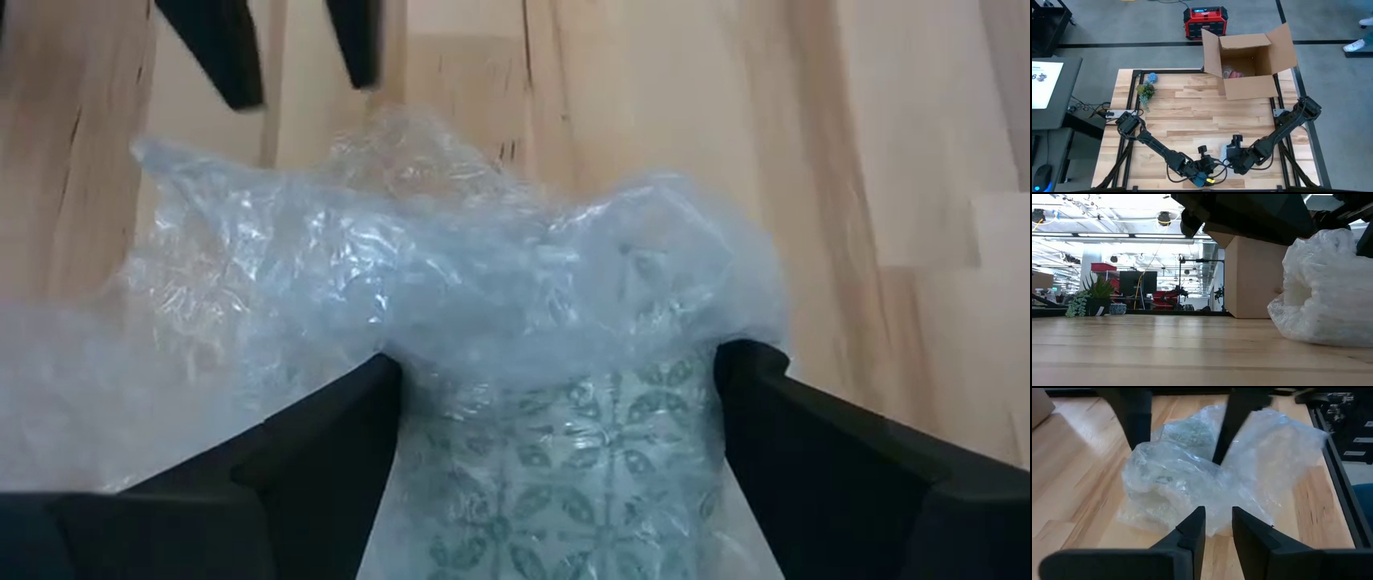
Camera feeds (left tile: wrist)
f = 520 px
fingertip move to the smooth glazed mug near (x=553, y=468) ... left: 2 mm, down: 16 mm, back: 8 mm
